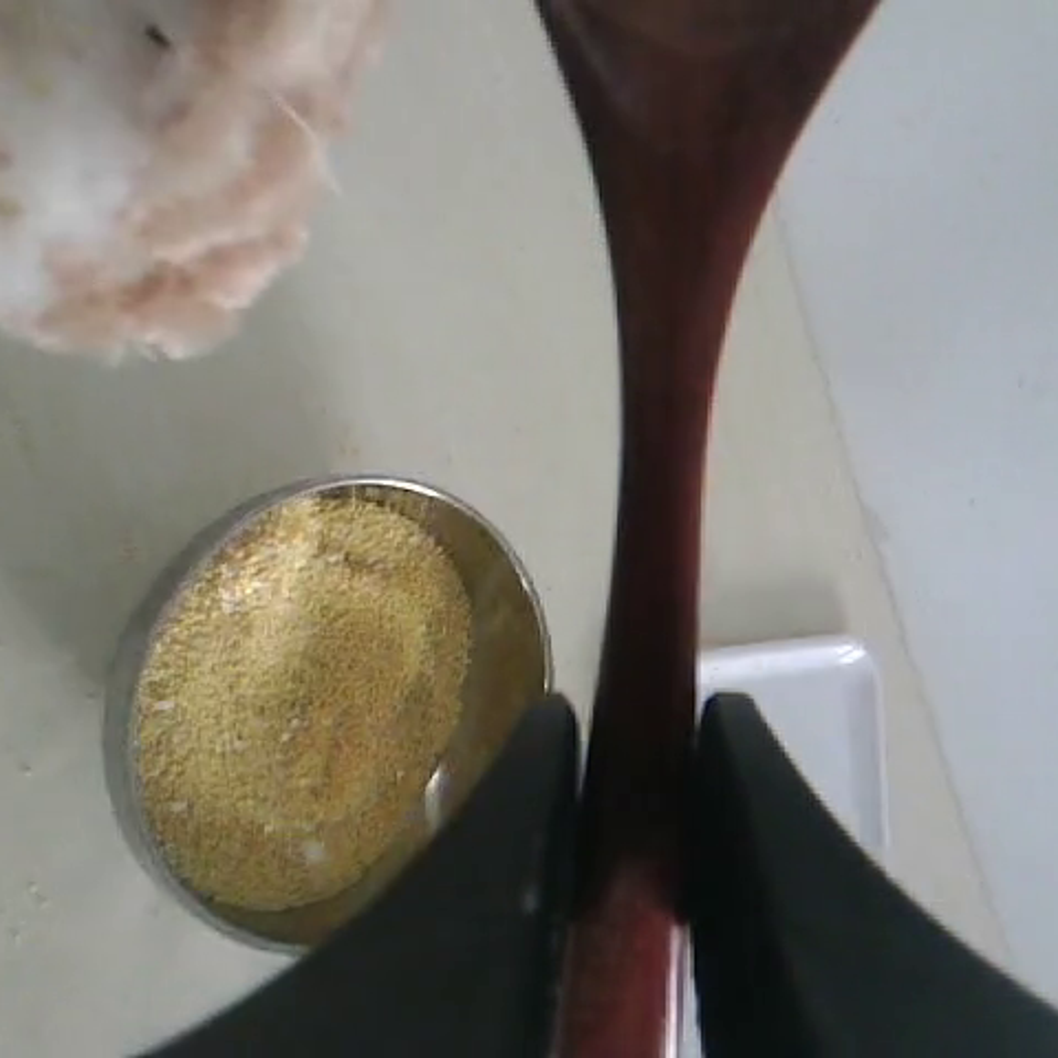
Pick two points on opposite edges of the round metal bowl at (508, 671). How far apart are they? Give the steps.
True size ~ 13.4 cm
Edge pixels: (148, 866), (473, 512)
Size in pixels = sqrt((473 - 148)**2 + (866 - 512)**2) = 481 px
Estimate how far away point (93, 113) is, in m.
0.153
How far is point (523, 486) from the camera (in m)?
0.445
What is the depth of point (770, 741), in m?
0.103
